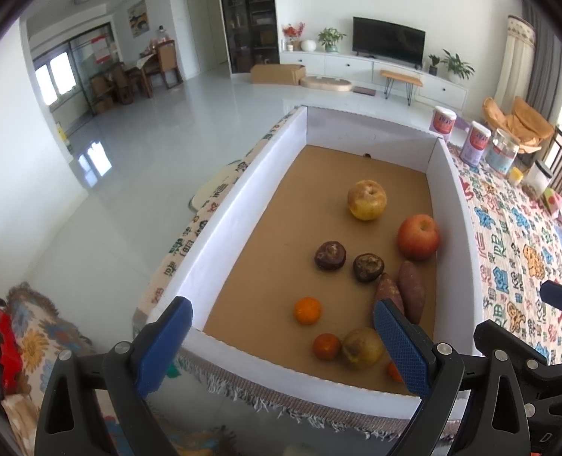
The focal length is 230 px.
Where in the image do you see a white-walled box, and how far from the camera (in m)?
[225,227], 0.259 m

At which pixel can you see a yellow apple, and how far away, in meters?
(367, 199), 0.322 meters

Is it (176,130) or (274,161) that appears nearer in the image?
(274,161)

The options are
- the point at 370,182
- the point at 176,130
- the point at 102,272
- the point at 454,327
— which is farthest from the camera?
the point at 176,130

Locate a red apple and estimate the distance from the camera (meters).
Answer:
(418, 237), 0.278 meters

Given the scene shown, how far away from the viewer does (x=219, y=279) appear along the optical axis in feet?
0.934

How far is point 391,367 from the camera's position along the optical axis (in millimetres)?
202

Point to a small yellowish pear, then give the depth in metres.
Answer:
[360,348], 0.200 metres

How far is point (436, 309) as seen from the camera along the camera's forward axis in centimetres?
24.6

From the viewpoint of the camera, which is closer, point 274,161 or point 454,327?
point 454,327

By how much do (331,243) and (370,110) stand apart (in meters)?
2.071

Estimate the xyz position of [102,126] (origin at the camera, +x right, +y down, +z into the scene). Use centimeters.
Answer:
(-277.7, -161.1, 254.5)

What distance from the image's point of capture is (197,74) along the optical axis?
3454 mm

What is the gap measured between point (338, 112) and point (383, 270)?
0.325m

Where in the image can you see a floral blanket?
(33, 342)

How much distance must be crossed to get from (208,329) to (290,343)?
104 millimetres

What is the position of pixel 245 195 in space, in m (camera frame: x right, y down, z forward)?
(-0.045, -0.041, 0.291)

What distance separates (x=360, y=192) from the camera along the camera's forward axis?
329 mm

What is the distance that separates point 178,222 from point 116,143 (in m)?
1.775

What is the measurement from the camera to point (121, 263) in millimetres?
1041

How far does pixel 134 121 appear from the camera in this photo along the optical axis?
2330 mm

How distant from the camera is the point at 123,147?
74.16 inches
